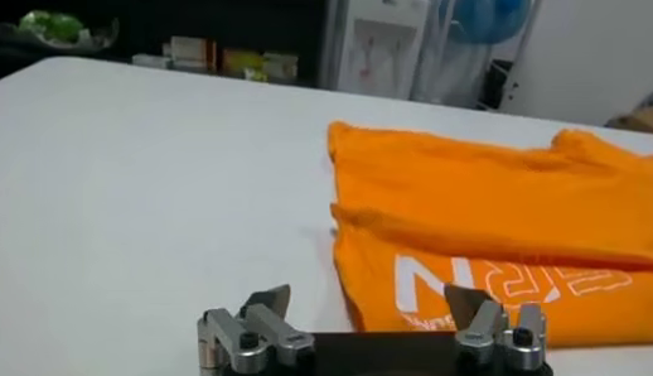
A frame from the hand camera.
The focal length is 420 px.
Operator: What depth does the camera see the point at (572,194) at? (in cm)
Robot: Around 42.7 cm.
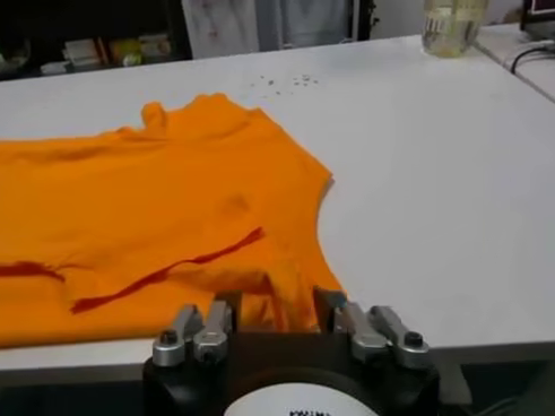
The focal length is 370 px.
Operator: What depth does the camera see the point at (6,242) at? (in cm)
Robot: Around 33.1 cm.
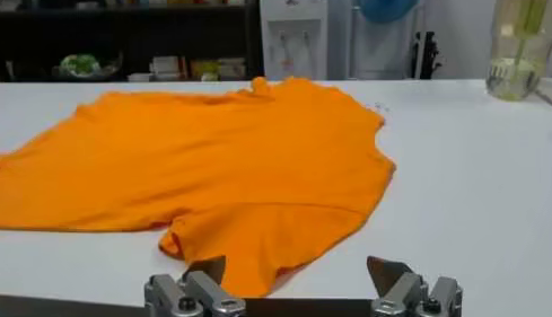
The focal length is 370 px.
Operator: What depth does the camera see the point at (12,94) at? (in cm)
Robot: Around 82.8 cm.
